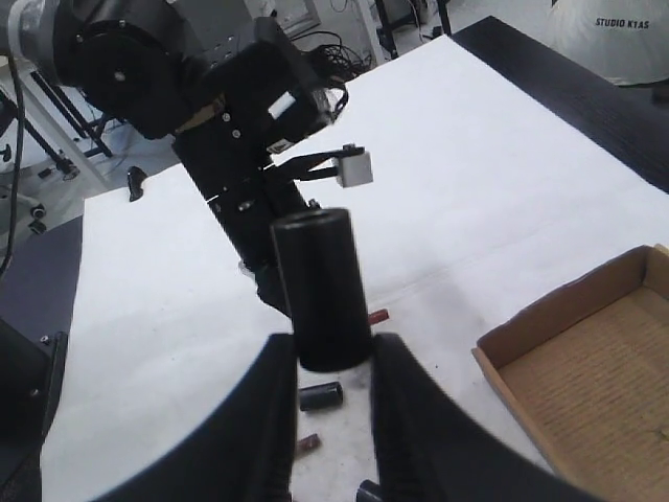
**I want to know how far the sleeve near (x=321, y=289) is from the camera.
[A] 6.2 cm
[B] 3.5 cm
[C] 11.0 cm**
C

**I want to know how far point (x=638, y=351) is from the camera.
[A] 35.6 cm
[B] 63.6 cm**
A

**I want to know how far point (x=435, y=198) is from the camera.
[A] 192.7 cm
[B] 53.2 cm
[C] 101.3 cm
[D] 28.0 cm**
B

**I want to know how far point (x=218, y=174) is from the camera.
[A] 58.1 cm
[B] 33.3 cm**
B

